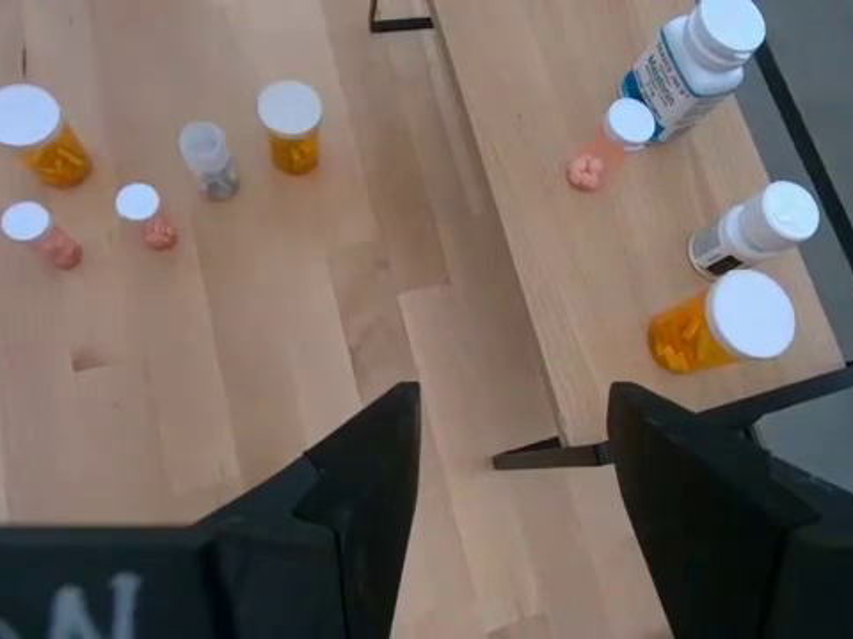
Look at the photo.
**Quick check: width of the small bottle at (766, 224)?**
3.3 cm

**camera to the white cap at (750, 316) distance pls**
27.4 cm

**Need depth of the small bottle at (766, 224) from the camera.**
30.3 cm

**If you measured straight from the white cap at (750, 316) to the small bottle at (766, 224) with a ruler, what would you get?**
6.2 cm

